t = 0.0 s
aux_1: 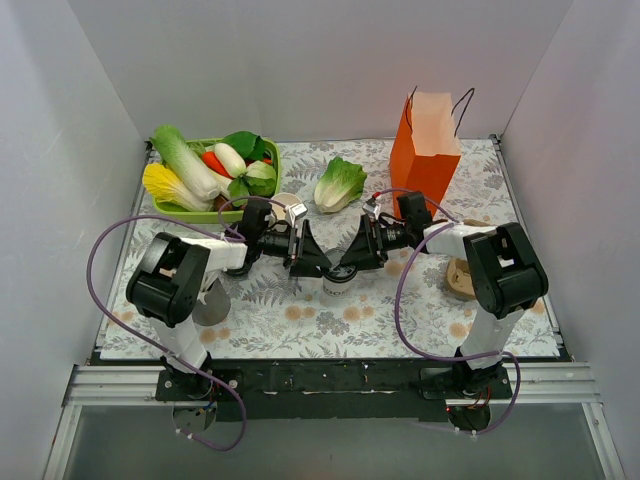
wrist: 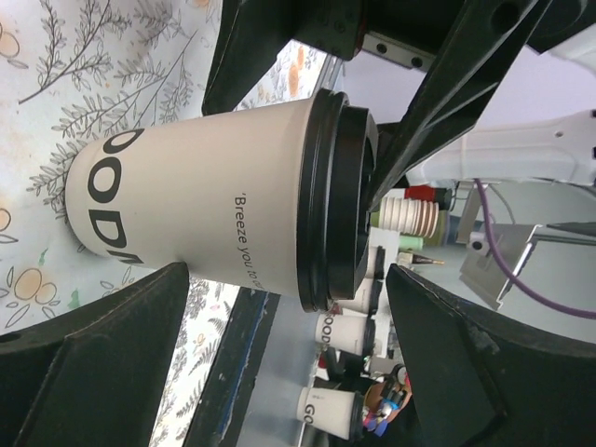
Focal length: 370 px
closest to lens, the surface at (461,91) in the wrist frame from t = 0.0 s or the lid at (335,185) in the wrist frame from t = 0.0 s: lid at (335,185) in the wrist frame from t = 0.0 s
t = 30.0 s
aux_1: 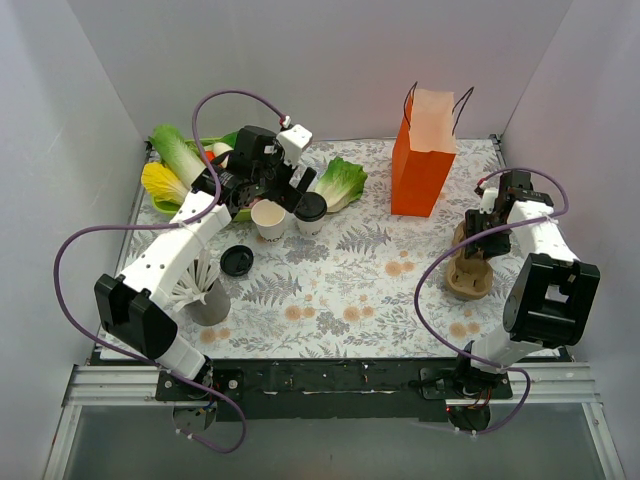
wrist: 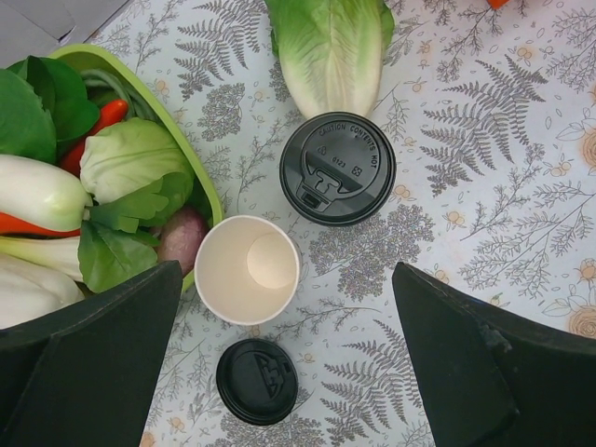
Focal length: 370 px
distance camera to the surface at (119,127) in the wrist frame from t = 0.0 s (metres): 0.185
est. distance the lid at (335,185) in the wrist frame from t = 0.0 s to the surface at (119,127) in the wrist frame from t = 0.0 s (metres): 0.129
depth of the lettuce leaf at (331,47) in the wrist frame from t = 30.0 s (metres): 0.308
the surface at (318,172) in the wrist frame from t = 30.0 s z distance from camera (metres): 0.279
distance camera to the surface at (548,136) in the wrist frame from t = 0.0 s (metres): 0.384
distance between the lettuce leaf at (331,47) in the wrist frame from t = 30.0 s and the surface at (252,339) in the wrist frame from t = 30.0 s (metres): 0.289
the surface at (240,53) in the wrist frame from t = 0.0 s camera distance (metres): 0.170
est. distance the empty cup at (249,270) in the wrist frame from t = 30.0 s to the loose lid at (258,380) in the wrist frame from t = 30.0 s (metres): 0.119
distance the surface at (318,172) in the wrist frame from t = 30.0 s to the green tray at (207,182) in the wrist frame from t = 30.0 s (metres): 0.111
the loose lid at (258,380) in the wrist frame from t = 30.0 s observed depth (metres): 0.395
